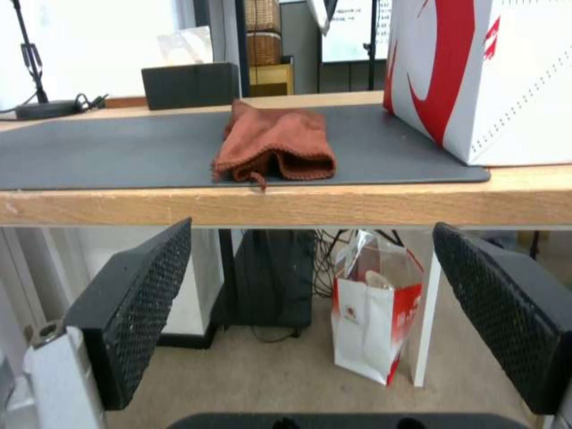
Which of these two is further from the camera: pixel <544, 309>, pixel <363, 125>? Pixel <363, 125>.
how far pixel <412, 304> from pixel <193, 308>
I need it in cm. ~79.8 cm.
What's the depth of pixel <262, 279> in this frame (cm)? ~138.8 cm.
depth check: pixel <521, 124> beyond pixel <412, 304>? No.
